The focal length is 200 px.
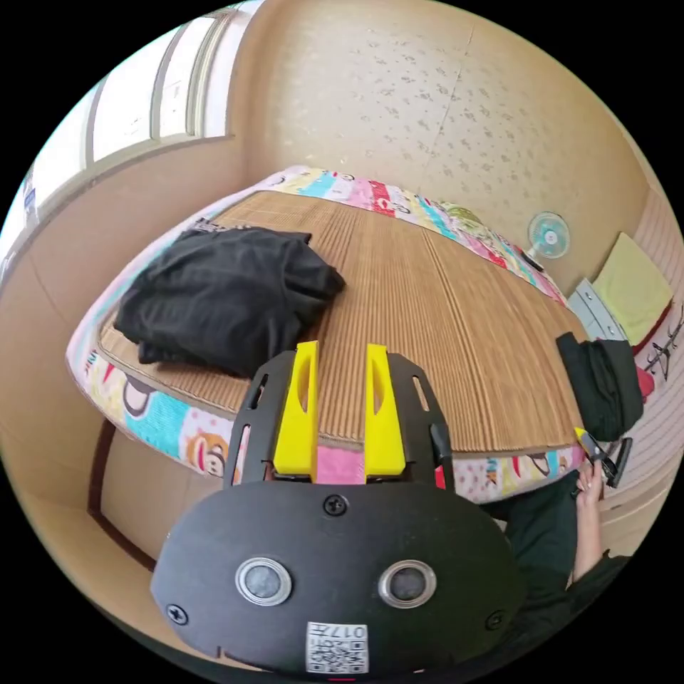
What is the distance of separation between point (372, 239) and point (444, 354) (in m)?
0.539

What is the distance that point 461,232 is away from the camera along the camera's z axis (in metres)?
1.164

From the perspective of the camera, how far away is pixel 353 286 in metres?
0.522

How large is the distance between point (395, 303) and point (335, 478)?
43.0cm

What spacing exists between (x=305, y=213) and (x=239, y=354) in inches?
30.41

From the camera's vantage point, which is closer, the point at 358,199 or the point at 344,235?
the point at 344,235

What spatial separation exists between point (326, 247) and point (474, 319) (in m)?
0.539

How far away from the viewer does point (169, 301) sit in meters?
0.276

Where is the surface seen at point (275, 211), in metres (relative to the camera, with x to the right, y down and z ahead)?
(-0.318, -0.618, 0.742)

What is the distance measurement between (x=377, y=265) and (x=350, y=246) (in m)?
0.129

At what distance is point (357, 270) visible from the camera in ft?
1.869

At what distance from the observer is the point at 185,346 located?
0.912 feet

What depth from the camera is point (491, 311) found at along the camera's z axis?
24.64 inches

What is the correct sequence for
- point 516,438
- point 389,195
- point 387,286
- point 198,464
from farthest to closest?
1. point 389,195
2. point 387,286
3. point 516,438
4. point 198,464

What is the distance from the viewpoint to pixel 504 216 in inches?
55.80

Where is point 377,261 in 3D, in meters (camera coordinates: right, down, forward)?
(0.101, -0.292, 0.622)

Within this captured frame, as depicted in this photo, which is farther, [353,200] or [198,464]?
[353,200]

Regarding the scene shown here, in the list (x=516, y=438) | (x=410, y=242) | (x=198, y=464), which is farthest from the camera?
(x=410, y=242)

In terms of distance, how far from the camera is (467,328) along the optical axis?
527 mm

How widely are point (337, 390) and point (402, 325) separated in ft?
0.774

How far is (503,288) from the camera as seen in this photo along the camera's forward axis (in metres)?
0.783

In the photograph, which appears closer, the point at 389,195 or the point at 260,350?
the point at 260,350

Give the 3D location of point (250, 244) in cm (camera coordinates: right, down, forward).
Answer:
(-24.3, -26.8, 43.4)
